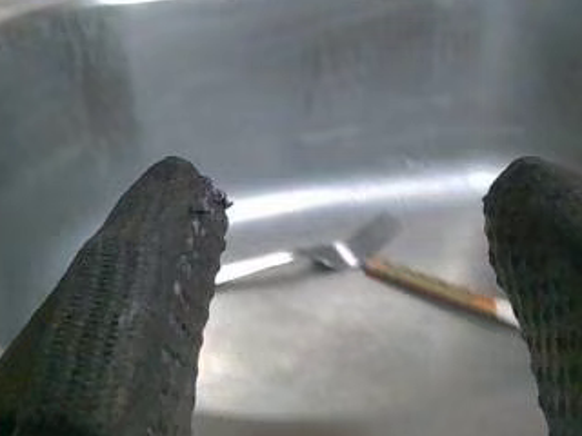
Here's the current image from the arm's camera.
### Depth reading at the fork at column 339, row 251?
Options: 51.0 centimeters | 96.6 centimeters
51.0 centimeters

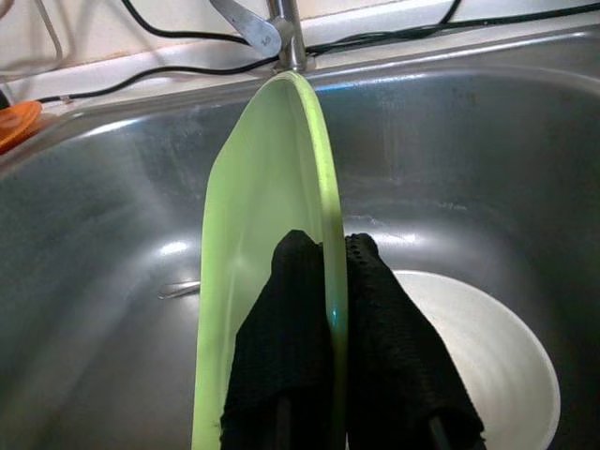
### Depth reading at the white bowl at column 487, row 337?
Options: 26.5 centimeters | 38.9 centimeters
26.5 centimeters

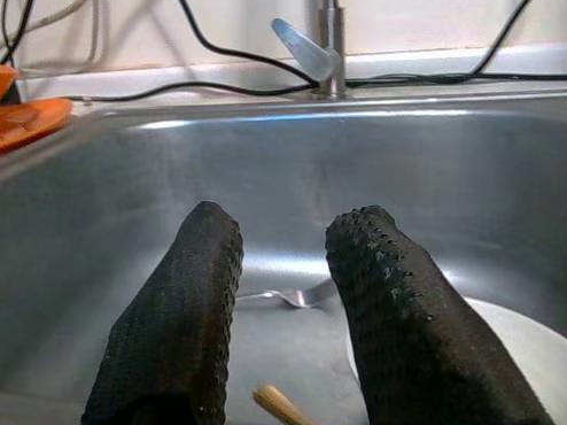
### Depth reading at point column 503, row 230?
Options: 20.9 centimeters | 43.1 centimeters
43.1 centimeters

